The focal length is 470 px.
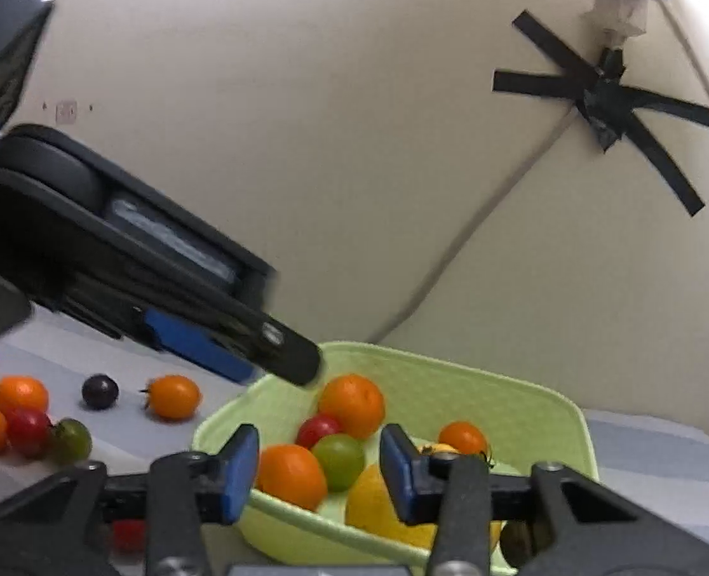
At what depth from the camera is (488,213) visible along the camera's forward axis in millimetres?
349

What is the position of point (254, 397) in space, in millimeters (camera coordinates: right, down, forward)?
(-49, 54, 223)

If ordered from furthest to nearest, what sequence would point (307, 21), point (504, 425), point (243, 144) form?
point (243, 144)
point (307, 21)
point (504, 425)

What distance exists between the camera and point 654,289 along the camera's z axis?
1.078 ft

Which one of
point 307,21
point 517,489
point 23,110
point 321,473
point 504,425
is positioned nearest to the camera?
point 517,489

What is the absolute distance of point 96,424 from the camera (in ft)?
0.813

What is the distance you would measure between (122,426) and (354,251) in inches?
8.74

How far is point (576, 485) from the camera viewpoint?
7.8cm

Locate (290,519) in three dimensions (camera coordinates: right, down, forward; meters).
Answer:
(-0.020, 0.072, 0.134)

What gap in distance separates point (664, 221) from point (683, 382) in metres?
0.144

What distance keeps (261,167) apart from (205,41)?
5.17 inches

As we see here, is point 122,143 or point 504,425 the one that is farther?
point 122,143

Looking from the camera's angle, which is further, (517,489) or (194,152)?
(194,152)

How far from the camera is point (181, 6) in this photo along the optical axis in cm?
35.6

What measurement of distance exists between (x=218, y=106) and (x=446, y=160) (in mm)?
198

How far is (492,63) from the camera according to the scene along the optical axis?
318 mm

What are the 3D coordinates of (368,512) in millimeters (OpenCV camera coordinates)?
(6, 81, 156)

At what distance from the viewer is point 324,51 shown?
0.344m

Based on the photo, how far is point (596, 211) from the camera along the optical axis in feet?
1.075

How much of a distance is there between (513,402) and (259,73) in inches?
12.50

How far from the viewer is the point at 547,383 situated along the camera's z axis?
14.49 inches

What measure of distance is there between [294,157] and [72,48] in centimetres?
29.2

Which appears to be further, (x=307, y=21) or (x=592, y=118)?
(x=307, y=21)
